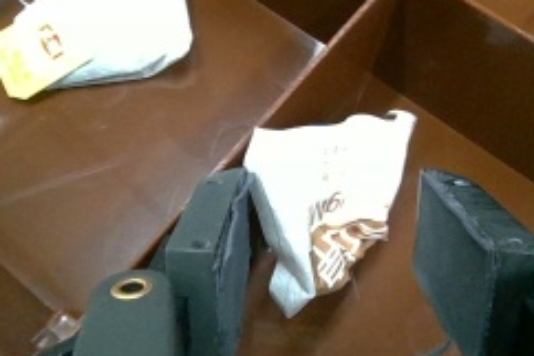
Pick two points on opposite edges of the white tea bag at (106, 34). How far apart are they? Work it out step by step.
Actual span ~ 6.1 cm
Opposite edges: (14, 20), (191, 48)
Apparent span = sqrt((191 - 14)**2 + (48 - 20)**2) = 179 px
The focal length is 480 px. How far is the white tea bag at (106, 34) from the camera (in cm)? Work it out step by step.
Distance = focal length * actual span / apparent span = 480 * 6.1 / 179 = 16.4 cm
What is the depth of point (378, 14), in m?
0.128
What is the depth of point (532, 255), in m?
0.066
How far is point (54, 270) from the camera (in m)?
0.138
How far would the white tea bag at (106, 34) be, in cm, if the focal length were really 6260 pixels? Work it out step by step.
Distance = focal length * actual span / apparent span = 6260 * 6.1 / 179 = 213.3 cm
